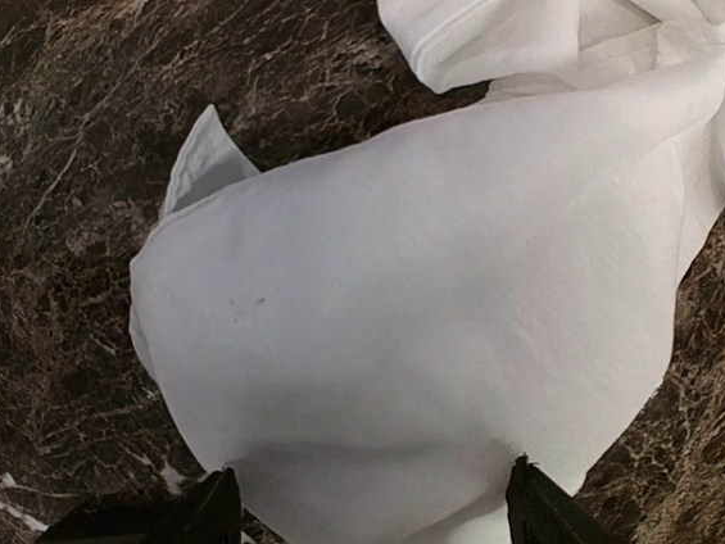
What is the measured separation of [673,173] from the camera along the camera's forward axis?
9.4 cm

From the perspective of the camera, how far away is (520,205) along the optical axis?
3.36 inches

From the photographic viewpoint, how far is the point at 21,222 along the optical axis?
12.2 cm

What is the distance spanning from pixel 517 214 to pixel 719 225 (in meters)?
0.11

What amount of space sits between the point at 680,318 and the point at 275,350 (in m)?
0.13

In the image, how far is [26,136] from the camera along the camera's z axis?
0.404ft

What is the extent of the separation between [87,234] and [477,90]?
13.3cm

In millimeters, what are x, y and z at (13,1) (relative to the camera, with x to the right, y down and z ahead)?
(-153, -119, 124)

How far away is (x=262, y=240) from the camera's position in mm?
84

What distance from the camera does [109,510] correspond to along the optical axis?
0.395 feet

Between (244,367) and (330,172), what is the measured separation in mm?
43

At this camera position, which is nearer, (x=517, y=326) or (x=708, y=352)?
(x=517, y=326)

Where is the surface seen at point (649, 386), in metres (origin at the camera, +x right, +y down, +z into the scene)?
(0.079, 0.032, 0.100)

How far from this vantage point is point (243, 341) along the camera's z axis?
0.09 meters

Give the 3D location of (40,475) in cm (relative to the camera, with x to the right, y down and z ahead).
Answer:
(-11.8, 7.6, 12.0)

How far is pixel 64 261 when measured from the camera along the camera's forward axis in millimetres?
122

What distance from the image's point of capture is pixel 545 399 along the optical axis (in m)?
0.10

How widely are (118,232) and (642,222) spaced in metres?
0.15

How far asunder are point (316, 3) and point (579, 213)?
0.11m
